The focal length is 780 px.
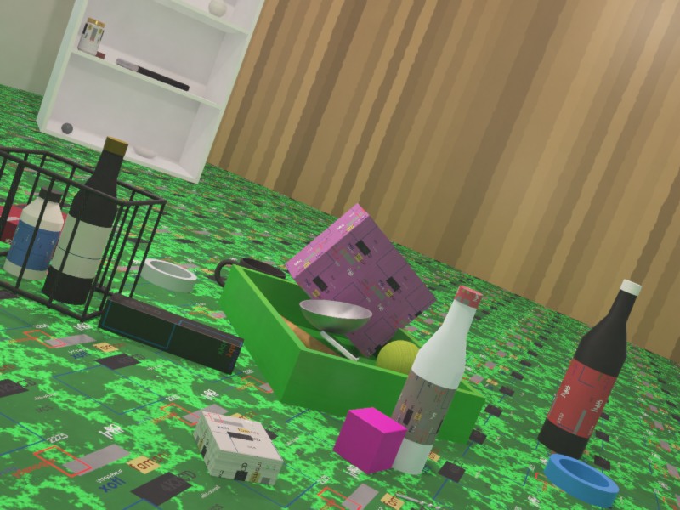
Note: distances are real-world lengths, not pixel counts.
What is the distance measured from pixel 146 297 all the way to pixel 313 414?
0.38 meters

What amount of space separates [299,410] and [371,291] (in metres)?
0.37

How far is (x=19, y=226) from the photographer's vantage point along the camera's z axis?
1.08 m

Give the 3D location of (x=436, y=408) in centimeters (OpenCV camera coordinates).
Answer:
(11.4, 18.2, 92.0)

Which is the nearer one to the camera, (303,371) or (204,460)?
(204,460)

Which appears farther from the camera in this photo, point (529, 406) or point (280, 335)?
point (529, 406)

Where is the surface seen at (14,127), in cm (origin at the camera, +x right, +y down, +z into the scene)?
(-106.5, -41.8, 253.3)

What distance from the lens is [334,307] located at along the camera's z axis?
50.92 inches

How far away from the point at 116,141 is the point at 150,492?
0.53m

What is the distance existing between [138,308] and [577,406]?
71.1 centimetres

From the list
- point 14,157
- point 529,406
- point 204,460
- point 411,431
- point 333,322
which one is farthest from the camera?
point 529,406

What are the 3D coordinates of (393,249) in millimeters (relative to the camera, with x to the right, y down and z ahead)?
(89, -9, 1300)

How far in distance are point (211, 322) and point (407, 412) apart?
1.395 feet

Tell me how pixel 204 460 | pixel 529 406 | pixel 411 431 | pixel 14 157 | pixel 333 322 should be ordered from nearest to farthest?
pixel 204 460 < pixel 411 431 < pixel 14 157 < pixel 333 322 < pixel 529 406

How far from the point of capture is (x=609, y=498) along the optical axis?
108.7cm

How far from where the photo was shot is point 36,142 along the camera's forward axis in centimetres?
239.1

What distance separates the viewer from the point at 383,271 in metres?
1.31

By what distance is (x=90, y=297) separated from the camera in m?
1.00

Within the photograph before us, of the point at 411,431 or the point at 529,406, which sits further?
the point at 529,406

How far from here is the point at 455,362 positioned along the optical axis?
915 millimetres

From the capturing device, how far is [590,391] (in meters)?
1.25

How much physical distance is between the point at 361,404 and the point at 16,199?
0.89 m

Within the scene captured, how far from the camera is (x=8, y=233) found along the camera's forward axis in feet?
4.00
